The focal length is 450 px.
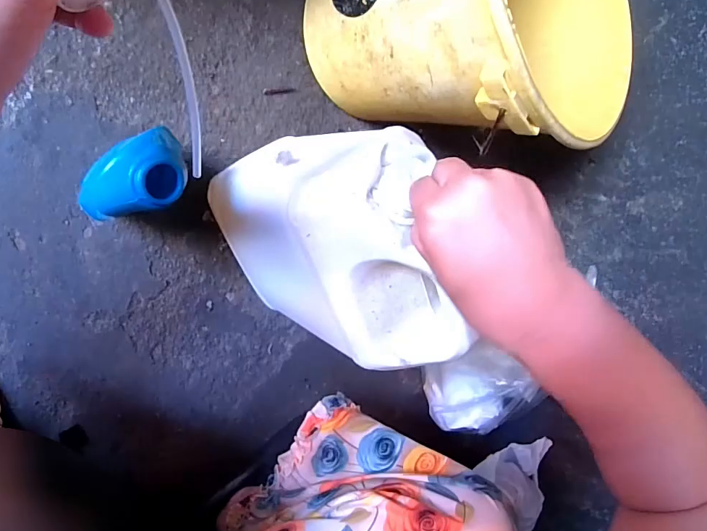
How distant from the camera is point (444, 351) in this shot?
0.355m

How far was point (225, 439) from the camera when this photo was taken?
526 millimetres

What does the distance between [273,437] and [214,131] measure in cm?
40.3

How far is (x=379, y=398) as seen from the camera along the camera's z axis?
0.665 meters

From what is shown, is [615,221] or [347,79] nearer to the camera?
[347,79]

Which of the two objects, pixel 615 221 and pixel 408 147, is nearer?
pixel 408 147

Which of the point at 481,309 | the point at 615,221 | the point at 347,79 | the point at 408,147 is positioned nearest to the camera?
the point at 481,309

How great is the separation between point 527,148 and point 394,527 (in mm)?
659

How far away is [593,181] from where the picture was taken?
642 millimetres

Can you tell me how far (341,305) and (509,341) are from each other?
15.1cm

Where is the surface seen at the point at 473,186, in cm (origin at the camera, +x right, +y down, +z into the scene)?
(5.6, -3.5, 19.6)

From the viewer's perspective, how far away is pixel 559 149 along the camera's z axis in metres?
0.673

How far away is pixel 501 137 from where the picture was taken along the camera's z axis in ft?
2.427

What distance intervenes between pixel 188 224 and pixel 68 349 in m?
0.189

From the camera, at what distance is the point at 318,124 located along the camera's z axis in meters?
0.528

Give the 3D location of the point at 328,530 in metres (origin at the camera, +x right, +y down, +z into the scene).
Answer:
(-0.010, 0.207, 0.306)

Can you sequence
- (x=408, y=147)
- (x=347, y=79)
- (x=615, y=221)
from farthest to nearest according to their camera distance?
(x=615, y=221), (x=347, y=79), (x=408, y=147)

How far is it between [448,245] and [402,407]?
55.5 cm

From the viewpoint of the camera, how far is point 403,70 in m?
0.384

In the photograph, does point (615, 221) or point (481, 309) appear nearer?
point (481, 309)

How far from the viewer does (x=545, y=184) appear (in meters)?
0.706

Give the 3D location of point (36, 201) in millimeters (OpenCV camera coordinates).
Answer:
(-299, -67, 345)

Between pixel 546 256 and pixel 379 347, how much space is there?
0.579 feet
